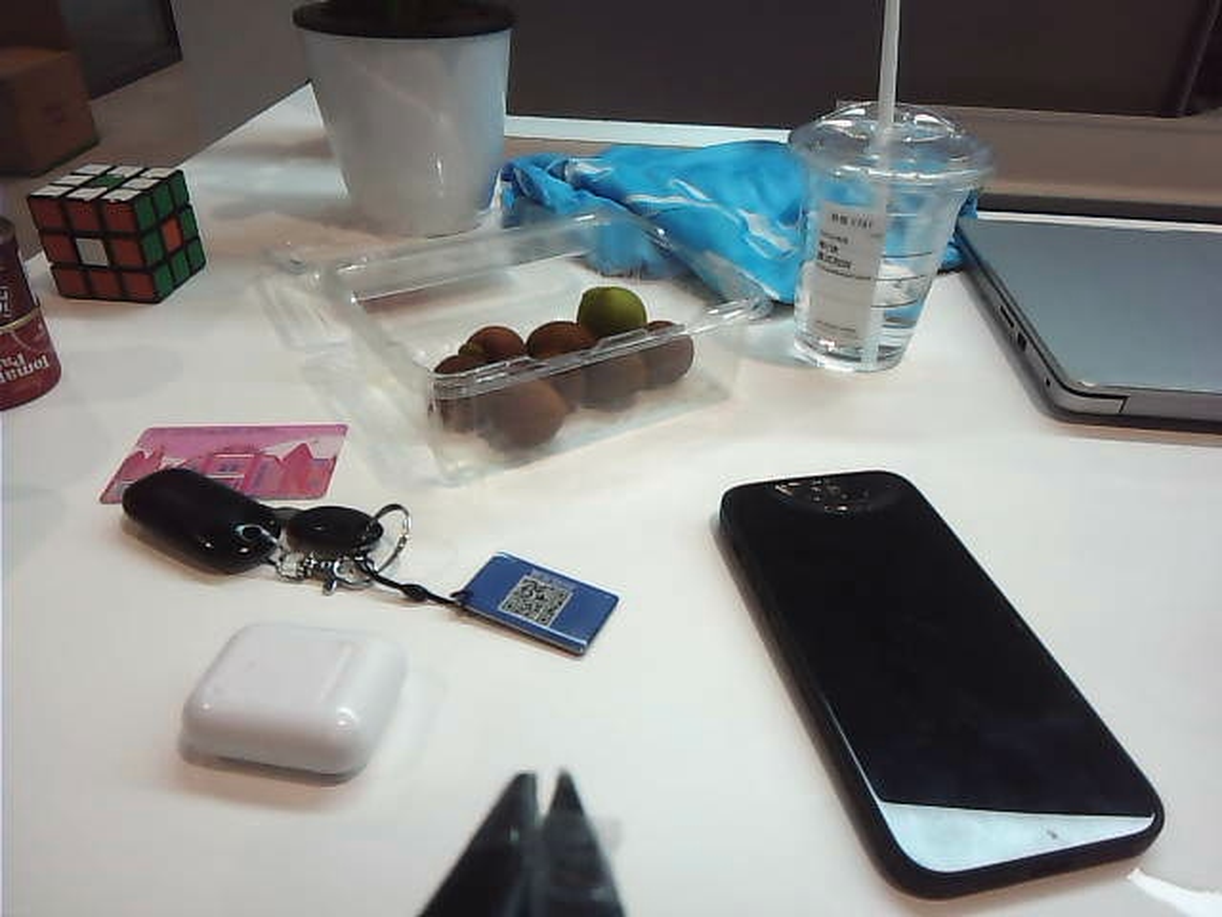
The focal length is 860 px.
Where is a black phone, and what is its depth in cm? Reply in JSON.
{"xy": [936, 679], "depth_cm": 26.7}
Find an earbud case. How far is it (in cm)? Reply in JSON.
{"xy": [296, 696], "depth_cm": 24.0}
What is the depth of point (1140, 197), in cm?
71.9
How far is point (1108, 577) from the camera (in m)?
0.322
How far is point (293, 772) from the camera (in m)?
0.242
